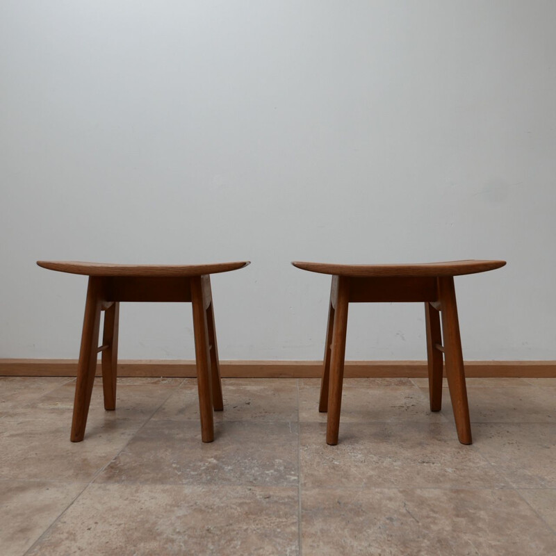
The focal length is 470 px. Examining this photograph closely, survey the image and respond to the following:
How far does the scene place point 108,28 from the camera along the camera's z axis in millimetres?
2266

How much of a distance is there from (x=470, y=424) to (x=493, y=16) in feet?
6.21

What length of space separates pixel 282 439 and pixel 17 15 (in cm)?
235

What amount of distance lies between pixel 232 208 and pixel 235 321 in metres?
0.56

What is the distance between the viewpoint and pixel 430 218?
226 centimetres

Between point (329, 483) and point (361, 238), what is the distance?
133 centimetres

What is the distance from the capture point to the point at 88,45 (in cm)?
228

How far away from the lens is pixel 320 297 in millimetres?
2291

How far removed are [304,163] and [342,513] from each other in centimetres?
163

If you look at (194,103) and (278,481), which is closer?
(278,481)

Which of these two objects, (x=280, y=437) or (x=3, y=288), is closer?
(x=280, y=437)

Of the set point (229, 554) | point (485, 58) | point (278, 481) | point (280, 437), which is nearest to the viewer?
point (229, 554)

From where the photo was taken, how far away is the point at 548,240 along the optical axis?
2277 mm

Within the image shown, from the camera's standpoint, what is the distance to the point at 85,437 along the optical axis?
4.97 feet

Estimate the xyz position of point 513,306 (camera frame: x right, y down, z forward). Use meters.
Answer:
(1.15, 0.14, 2.29)

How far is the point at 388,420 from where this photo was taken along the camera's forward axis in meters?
1.68

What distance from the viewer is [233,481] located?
1198mm

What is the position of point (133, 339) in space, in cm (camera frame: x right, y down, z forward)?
(-72, 31, 234)

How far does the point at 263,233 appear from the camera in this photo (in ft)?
7.48

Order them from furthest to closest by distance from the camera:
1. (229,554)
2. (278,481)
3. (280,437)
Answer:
(280,437) → (278,481) → (229,554)

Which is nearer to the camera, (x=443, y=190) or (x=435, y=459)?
(x=435, y=459)

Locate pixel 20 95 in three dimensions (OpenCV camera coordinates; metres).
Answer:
(-1.27, -0.90, 2.31)

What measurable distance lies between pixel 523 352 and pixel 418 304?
57 centimetres
